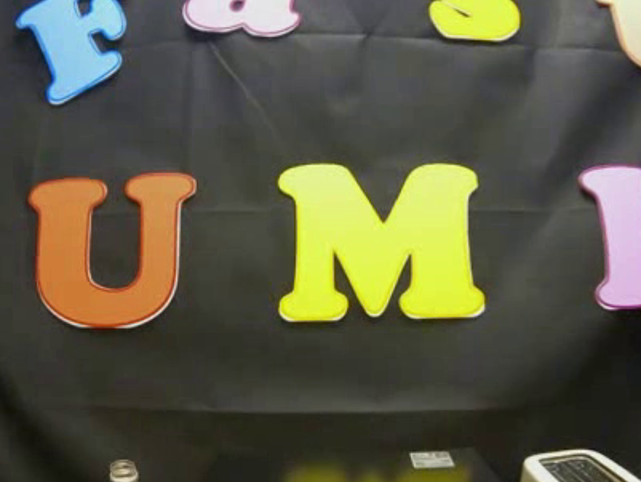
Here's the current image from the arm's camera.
How far is point x=542, y=77 from me, looking through this camera?
[A] 87.2 centimeters
[B] 48.9 centimeters

A

How far is point x=451, y=0 from me, looking through this camera?
[A] 185.1 centimeters
[B] 62.8 centimeters
[C] 129.1 centimeters
[D] 90.0 centimeters

D

How far is point x=448, y=308 from me, looking through this camera?
[A] 214.4 centimeters
[B] 81.1 centimeters
[C] 131.9 centimeters
[D] 49.9 centimeters

B

